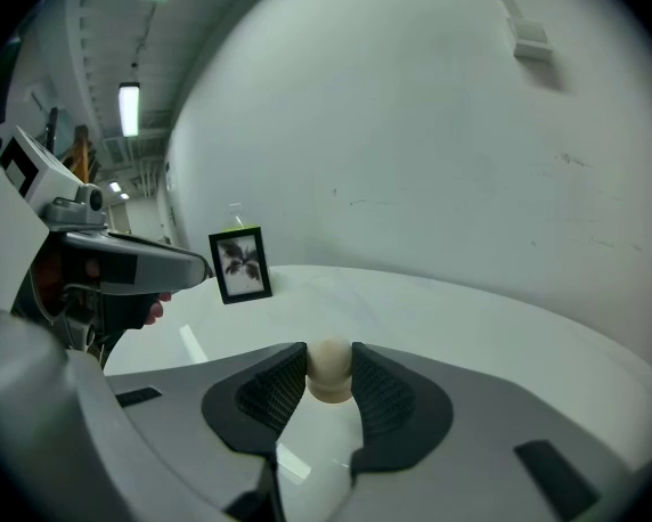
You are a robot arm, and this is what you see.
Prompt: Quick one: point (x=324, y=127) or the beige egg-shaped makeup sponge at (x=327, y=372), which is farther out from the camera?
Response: point (x=324, y=127)

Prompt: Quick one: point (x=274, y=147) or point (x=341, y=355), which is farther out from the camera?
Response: point (x=274, y=147)

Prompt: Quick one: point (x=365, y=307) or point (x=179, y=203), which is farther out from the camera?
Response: point (x=179, y=203)

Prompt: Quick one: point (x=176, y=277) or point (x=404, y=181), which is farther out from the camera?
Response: point (x=404, y=181)

